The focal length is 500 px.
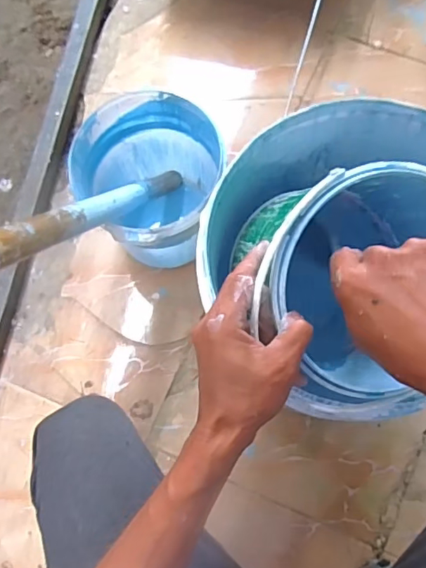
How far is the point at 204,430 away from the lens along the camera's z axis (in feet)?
1.166

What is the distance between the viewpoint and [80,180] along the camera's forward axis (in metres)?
0.742

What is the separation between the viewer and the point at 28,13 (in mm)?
1040

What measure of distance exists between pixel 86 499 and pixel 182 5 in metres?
0.889

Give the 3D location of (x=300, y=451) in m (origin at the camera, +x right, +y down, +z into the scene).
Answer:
(0.138, 0.267, 0.753)

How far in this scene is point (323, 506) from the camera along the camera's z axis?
73.2 cm

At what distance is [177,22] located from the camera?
3.317 ft

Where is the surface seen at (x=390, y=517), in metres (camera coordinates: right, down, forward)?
(0.273, 0.361, 0.722)

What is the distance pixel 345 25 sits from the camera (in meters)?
0.982

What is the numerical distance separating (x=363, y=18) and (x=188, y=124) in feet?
1.446

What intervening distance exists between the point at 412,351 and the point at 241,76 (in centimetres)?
80.1

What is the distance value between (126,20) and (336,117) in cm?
63.5

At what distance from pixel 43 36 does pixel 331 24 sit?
20.83 inches

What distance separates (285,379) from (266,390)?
16 mm

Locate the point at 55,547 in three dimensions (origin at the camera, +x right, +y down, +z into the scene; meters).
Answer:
(-0.169, 0.285, 0.504)

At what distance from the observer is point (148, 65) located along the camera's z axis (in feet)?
3.283

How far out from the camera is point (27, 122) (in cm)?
98.1

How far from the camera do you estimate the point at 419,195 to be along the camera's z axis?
1.497 ft
